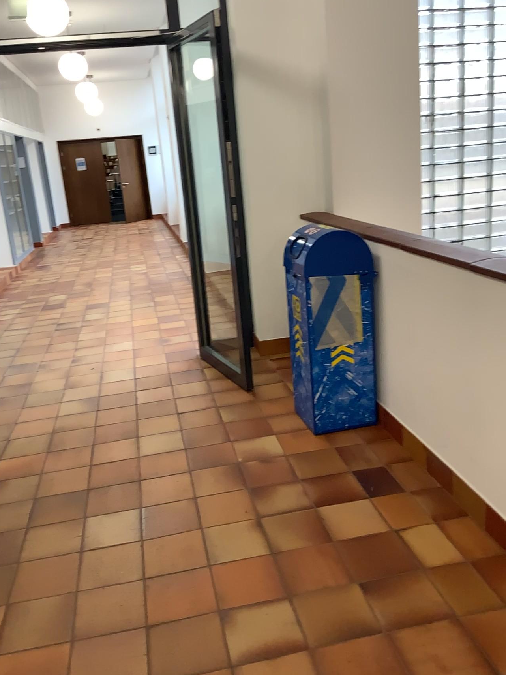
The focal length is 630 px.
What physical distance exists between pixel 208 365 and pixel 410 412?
1765mm

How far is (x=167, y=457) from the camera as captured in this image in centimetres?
329

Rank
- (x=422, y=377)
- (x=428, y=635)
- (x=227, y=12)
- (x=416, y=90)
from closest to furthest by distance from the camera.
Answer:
(x=428, y=635) → (x=422, y=377) → (x=227, y=12) → (x=416, y=90)

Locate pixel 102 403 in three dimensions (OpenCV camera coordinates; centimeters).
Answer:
(-97, 43, 407)

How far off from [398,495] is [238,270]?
1802mm

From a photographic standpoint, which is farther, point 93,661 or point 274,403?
point 274,403

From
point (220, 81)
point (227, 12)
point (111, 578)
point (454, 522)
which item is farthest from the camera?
point (227, 12)

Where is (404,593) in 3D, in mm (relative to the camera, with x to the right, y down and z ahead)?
(516, 871, 2183)

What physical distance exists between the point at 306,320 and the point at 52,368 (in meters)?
2.37

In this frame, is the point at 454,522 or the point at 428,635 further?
the point at 454,522

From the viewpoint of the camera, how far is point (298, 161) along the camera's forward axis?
14.7ft

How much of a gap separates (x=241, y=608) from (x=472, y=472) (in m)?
1.10

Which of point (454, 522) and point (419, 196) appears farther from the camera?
point (419, 196)

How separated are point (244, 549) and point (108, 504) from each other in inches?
29.1

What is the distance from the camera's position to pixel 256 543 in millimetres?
2536

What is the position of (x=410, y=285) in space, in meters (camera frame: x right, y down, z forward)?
(0.75, -0.25, 3.02)

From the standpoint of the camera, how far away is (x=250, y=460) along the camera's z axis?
3203 millimetres

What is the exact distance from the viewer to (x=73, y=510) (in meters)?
2.86

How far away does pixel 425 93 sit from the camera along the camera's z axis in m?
4.20

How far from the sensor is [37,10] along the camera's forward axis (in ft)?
13.8

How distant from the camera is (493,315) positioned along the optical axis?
2.33 metres

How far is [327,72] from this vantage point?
14.0ft

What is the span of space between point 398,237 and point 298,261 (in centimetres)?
53
